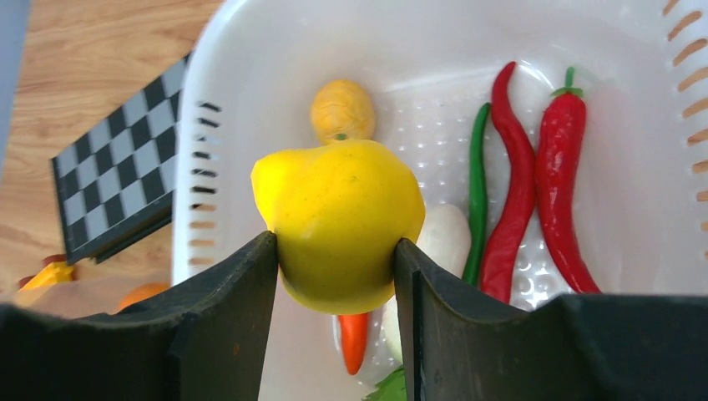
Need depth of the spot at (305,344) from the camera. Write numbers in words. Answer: thirty-two centimetres
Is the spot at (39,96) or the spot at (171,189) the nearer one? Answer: the spot at (171,189)
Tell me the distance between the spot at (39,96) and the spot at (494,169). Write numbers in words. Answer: seventy-two centimetres
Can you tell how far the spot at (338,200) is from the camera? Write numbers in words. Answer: twelve centimetres
